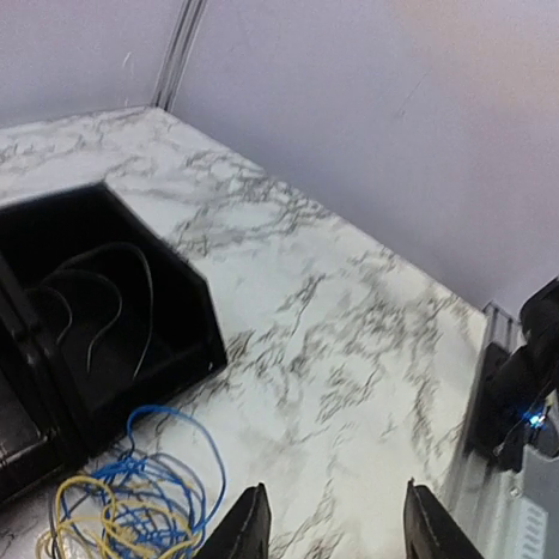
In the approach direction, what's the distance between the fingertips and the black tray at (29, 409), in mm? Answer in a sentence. Measured along the approach axis, the fingertips are short of the black tray at (29, 409) by 83 millimetres.
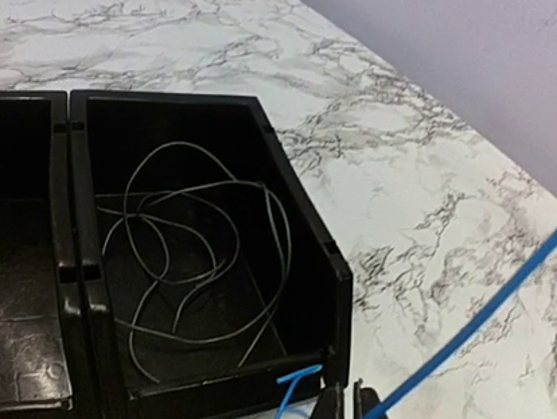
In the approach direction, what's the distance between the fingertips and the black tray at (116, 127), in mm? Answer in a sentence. Measured along the approach axis, the fingertips are short of the black tray at (116, 127) by 168 millimetres.
